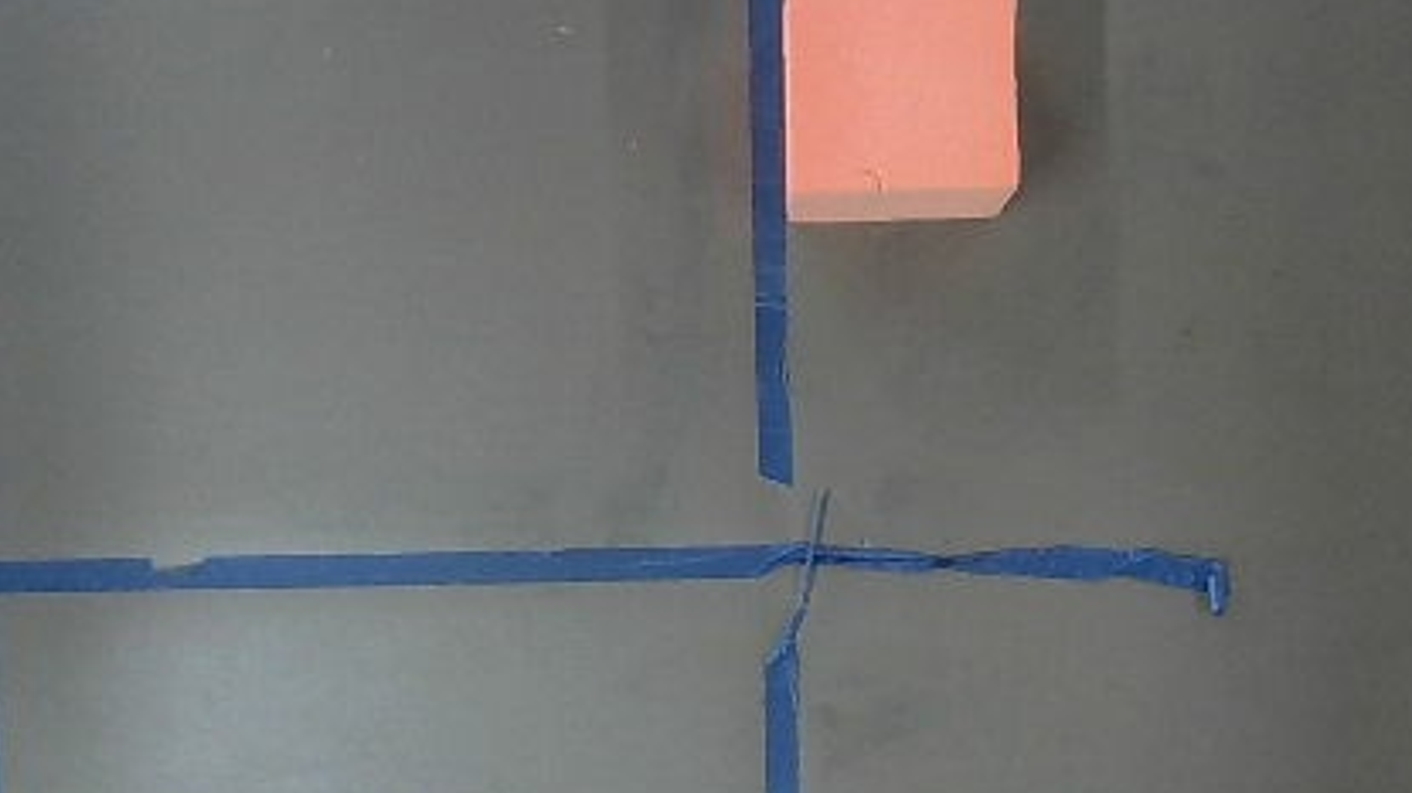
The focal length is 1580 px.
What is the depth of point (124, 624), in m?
0.481
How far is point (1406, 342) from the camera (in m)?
0.473
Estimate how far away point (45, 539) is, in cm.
48.0
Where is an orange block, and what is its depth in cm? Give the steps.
Location: (903, 134)
Endpoints: (787, 88), (1015, 88)
Apparent size = 1015 - 787 = 228 px
Physical size ≈ 6.0 cm
Distance from the camera = focal length * physical size / apparent size = 1580 * 6.0 / 228 = 41.6 cm
